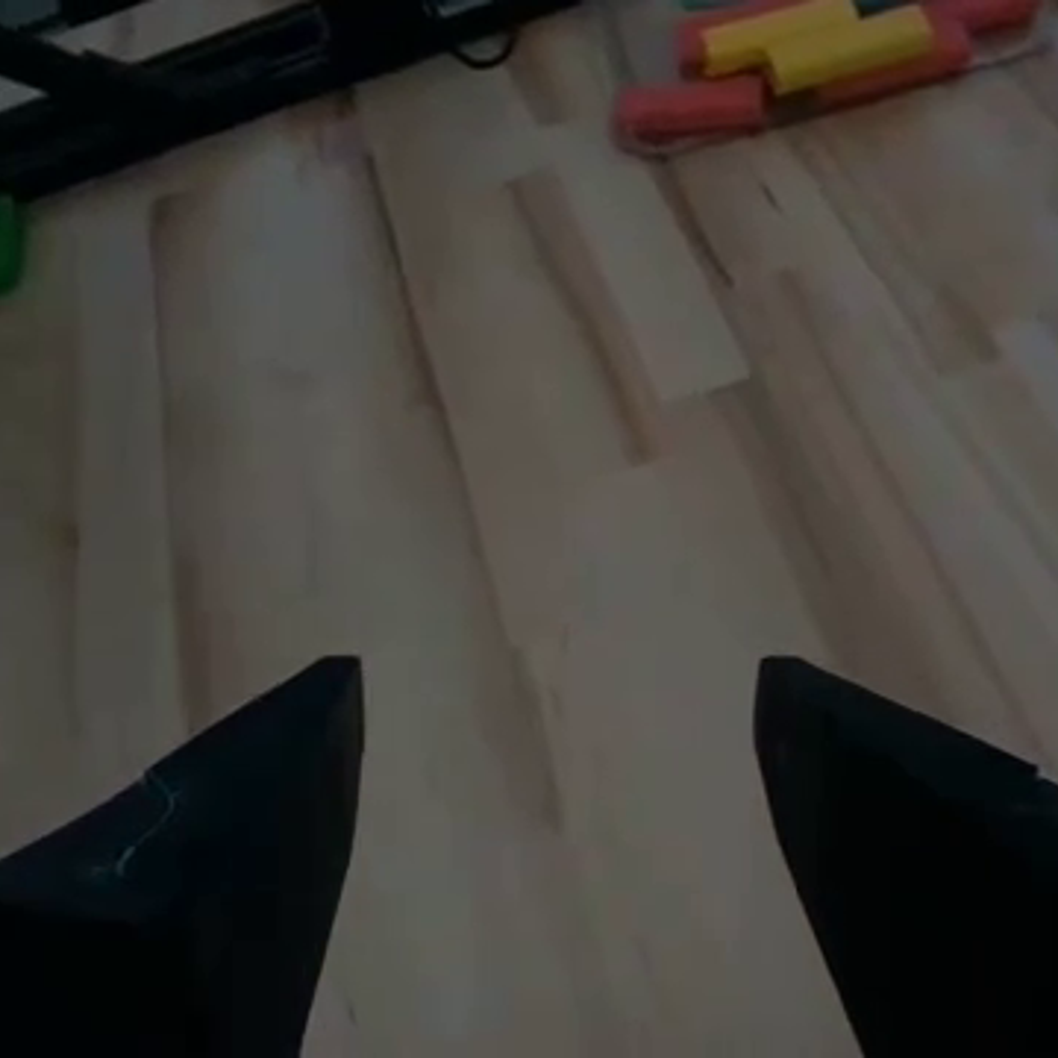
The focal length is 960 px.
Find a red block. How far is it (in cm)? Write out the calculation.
Pixel: (697, 107)
Endpoints: (615, 118), (764, 101)
Size in pixels = sqrt((764 - 615)^2 + (118 - 101)^2) = 150 px
Actual size: about 7.5 cm
Depth = focal length * actual size / size in pixels = 960 * 7.5 / 150 = 48.0 cm
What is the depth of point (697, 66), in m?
0.505
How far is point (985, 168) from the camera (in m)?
0.452
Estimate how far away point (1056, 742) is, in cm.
32.0
